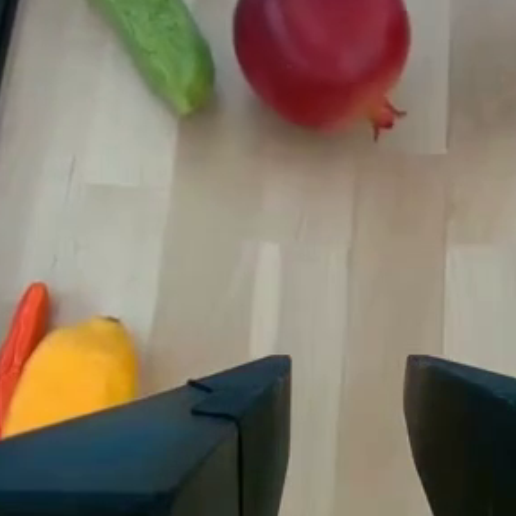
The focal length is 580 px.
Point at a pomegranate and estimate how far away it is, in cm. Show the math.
Pixel: (321, 36)
Edges: (233, 45), (409, 45)
Apparent size = 409 − 233 = 176 px
True size ≈ 7.8 cm
Depth = focal length × true size ÷ apparent size = 580 × 7.8 ÷ 176 = 25.7 cm
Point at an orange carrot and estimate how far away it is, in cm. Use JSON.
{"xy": [17, 357], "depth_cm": 25.8}
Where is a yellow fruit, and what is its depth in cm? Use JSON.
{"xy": [68, 373], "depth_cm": 23.1}
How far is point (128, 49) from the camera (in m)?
0.30
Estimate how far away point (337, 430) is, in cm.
26.5
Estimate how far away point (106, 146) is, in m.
0.30
